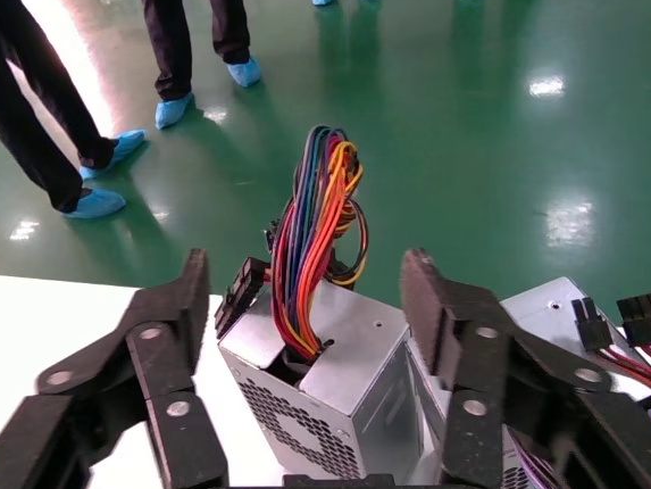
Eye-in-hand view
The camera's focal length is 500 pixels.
how far away is point (526, 283) from the camera in this shot roughly 1.27 m
How far into the scene is the power supply at (356, 357), counting from the camera? roughly 0.24 m
How far into the scene is point (210, 168), counting from the camera? roughly 1.81 m
how much further back is point (98, 281) compared to point (628, 364) roughly 1.31 m
In the actual world, point (210, 168) is how far from the power supply at (356, 357)? roughly 1.67 m
Please verify whether the lens is less than 3.9 m from point (240, 184). yes
From where this photo was taken, how far away is point (485, 165)? roughly 1.57 m
What's the z-distance of point (213, 208) from the camera? roughly 1.66 m
